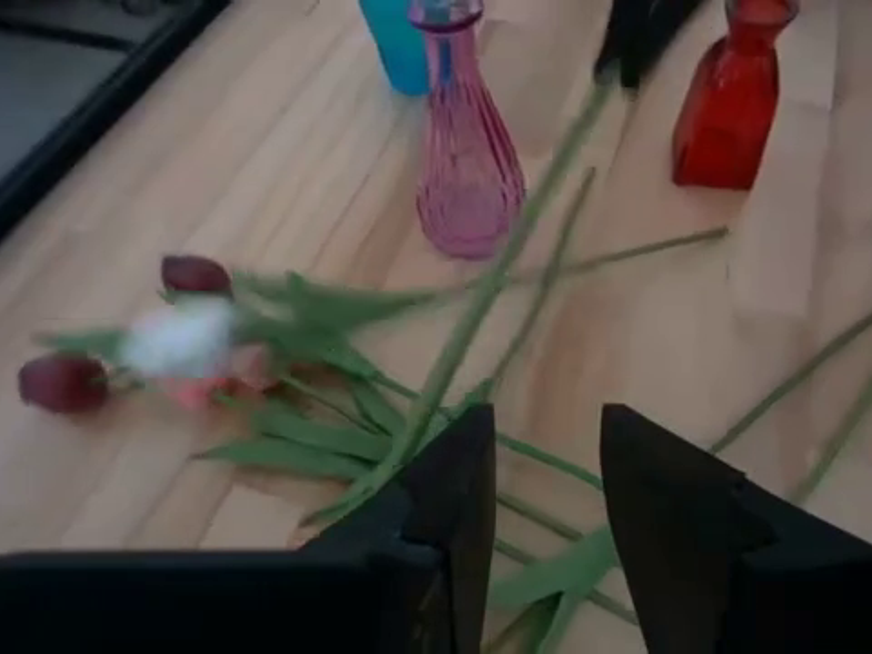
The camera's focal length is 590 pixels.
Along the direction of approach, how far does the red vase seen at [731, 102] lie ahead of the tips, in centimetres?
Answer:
approx. 27.0 centimetres
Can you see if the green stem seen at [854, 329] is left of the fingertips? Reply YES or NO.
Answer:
NO
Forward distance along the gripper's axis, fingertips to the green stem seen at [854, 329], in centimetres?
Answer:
approx. 21.3 centimetres
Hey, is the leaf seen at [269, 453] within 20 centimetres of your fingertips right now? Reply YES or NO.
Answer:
NO
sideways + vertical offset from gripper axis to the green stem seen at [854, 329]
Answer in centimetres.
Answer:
right: 18.9 centimetres, down: 5.5 centimetres
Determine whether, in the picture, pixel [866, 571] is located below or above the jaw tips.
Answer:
below
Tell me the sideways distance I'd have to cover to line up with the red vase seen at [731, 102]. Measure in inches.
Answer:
right: 4.9 inches
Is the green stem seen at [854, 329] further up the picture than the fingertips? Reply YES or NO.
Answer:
YES
